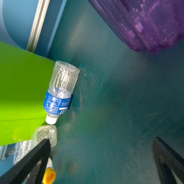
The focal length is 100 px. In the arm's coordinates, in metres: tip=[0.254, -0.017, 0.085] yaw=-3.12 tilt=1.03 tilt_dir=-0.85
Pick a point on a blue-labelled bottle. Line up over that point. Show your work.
Blue-labelled bottle: pixel (56, 102)
Spot straight below the gripper: (137, 132)
Error right in the image ≈ -0.179 m
Error up in the image ≈ 0.050 m
Image right, in the arm's axes = (cos(yaw), sin(yaw)) = (cos(-3.12), sin(-3.12)) = (-1.000, -0.022)
Image up, in the arm's axes = (-sin(yaw), cos(yaw)) = (0.022, -1.000)
Move = error right × image right + error up × image up = -0.179 × (-1.000, -0.022) + 0.050 × (0.022, -1.000) = (0.180, -0.046) m
Goal = tip + move = (0.254, -0.017) + (0.180, -0.046) = (0.434, -0.063) m
Length of the move = √(0.180² + (-0.046)²) = 0.186 m
Lined up already (within 0.02 m)? 0.186 ≥ 0.02, so no
